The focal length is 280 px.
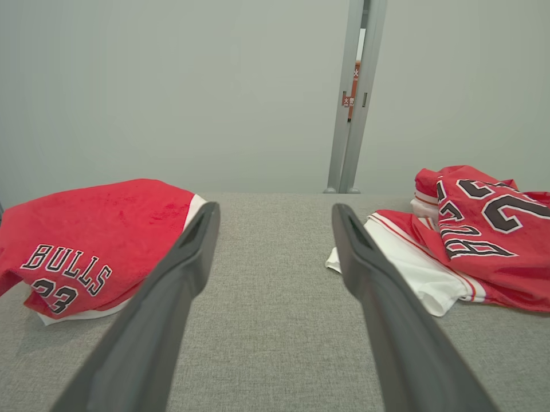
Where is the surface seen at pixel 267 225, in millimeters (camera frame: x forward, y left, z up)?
(375, 10, -25)

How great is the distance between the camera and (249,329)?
0.782 ft

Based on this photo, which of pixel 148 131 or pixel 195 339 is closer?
pixel 195 339

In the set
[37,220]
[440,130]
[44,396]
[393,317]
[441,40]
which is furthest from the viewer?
[440,130]

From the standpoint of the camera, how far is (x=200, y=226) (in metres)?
0.090

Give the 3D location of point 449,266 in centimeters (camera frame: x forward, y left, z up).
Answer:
(28.1, -17.3, -6.0)

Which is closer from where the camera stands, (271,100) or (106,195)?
(106,195)

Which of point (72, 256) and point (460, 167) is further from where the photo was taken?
point (460, 167)

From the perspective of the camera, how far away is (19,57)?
0.587m

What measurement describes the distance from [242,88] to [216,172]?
0.227m

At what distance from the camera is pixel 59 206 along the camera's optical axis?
0.262m

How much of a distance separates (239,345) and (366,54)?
662mm

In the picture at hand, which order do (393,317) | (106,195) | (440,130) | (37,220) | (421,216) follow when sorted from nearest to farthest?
(393,317)
(37,220)
(106,195)
(421,216)
(440,130)

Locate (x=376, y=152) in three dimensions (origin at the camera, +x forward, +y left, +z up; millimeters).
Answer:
(745, -269, 144)

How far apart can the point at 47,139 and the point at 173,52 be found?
1.328 feet

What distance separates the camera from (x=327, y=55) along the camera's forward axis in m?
0.628

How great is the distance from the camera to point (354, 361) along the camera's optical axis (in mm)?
219

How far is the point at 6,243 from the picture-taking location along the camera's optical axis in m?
0.199

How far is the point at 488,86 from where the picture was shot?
0.675 m

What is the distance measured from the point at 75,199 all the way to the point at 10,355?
145 mm

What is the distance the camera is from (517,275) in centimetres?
26.2

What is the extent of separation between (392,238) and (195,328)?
24.2 cm

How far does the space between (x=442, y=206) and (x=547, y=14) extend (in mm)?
669
